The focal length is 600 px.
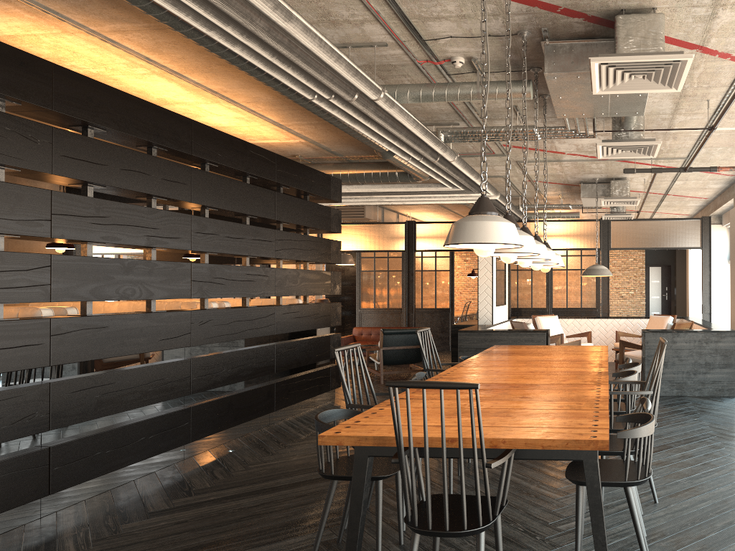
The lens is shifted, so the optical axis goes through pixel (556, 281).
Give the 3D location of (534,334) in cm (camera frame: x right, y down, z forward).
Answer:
(-29, 68, 768)

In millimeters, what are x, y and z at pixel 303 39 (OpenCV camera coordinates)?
(-1354, -1295, 3187)

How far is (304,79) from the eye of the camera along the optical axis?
12.7 feet

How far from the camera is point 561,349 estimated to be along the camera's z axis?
18.4 feet

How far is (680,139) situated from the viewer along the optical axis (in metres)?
6.98

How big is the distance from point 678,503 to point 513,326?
506 centimetres

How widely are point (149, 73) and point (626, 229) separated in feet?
27.6

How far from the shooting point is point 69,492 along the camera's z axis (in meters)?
3.78

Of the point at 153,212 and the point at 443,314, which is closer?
the point at 153,212

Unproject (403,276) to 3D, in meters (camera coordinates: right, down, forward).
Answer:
(-3.38, -0.11, 13.20)

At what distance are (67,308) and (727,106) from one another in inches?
193

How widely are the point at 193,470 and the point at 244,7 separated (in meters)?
3.42

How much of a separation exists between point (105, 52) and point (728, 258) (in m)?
10.6

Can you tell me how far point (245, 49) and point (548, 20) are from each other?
182 centimetres

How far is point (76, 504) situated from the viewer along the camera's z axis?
12.5 feet

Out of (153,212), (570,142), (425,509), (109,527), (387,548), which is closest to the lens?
(425,509)

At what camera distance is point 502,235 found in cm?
256

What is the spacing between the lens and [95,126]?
397cm

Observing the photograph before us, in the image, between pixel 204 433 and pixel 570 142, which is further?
pixel 570 142

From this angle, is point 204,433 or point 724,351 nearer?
point 204,433

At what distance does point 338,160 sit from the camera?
803 cm

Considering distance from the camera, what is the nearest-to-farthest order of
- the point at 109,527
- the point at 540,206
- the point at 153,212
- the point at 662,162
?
the point at 109,527 < the point at 153,212 < the point at 662,162 < the point at 540,206

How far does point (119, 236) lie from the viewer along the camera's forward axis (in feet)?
13.4
